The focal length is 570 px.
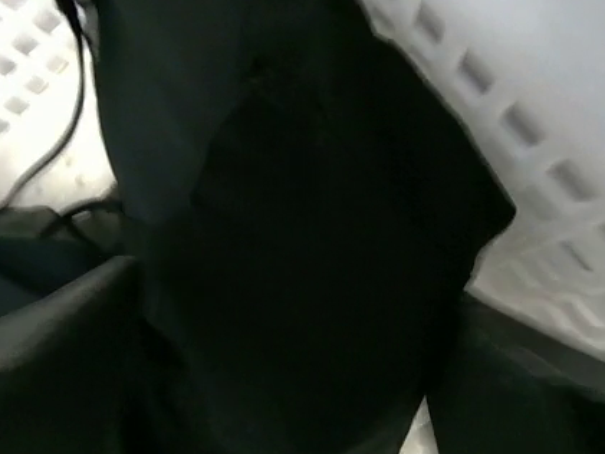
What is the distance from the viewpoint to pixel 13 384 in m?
0.081

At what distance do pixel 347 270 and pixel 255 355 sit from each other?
24 millimetres

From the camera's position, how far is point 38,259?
0.582 feet

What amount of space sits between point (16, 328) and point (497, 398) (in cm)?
7.9

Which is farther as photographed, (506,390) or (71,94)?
(71,94)

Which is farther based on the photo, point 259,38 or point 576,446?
point 259,38

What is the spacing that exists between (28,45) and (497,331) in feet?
0.547

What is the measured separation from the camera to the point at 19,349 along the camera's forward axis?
0.084 m

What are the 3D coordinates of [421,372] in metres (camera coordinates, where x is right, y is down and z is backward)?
(0.023, 0.028, -0.112)

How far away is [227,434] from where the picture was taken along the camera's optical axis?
0.108m

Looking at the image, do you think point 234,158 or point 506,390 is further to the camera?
point 234,158

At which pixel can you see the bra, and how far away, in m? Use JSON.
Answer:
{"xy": [299, 160], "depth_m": 0.104}

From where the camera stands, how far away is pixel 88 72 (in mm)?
190

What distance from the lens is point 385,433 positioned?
111 mm

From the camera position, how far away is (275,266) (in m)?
0.107

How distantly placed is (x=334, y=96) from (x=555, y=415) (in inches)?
2.37

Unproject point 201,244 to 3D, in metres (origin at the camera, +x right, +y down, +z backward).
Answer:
(-0.019, 0.003, -0.109)

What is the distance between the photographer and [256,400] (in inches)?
4.21
